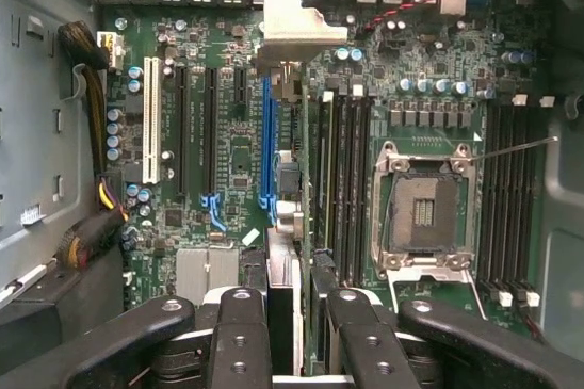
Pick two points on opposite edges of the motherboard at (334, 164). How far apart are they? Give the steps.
True size: about 31.8 cm
Opposite edges: (107, 167), (541, 162)
Size in pixels = sqrt((541 - 107)^2 + (167 - 162)^2) = 434 px
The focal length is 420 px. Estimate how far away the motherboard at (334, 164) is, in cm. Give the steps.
Distance from the camera = focal length * true size / size in pixels = 420 * 31.8 / 434 = 30.8 cm
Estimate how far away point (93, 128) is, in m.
0.284
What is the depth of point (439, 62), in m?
0.303
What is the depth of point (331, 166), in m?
0.301
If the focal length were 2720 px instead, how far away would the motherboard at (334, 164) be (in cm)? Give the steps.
Distance from the camera = focal length * true size / size in pixels = 2720 * 31.8 / 434 = 199.3 cm
